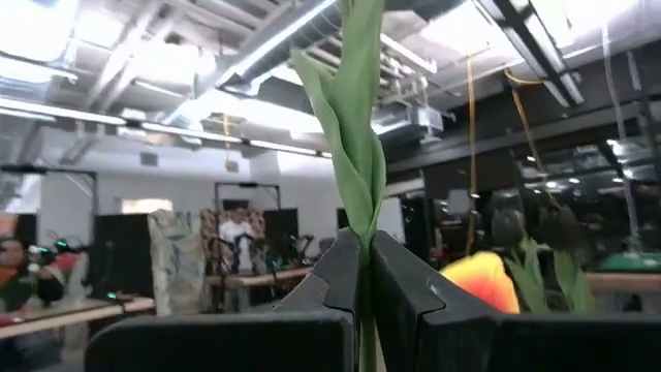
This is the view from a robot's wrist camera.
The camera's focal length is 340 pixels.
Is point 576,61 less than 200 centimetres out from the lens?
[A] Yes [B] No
[B] No
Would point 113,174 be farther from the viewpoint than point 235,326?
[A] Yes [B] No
[A] Yes
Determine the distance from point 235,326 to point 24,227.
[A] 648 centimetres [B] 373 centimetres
[B] 373 centimetres
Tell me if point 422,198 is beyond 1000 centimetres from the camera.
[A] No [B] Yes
[A] No
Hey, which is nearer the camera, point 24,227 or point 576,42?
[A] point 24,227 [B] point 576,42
[A] point 24,227
